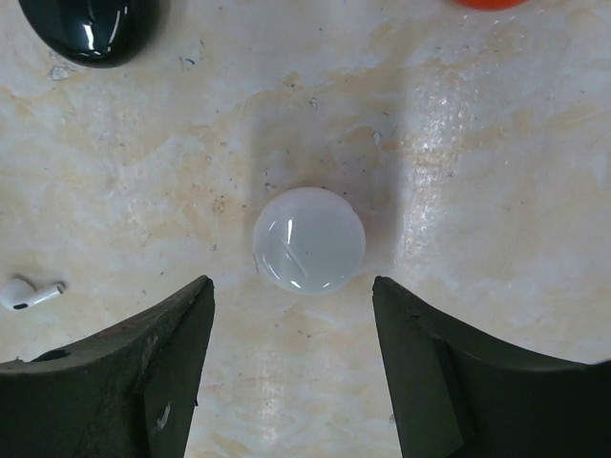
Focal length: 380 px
**How far to the left or right of where the gripper is pointing is the white earbud seen at column 17, row 295? A rough figure will do. Answer in a sentence.**
The arm's lateral step to align the jaws with the white earbud seen at column 17, row 295 is 15 centimetres left.

**Give me the depth of the white earbud seen at column 17, row 295. A rough figure will do. Answer in a sentence.**
Looking through the camera, the white earbud seen at column 17, row 295 is about 20 centimetres away.

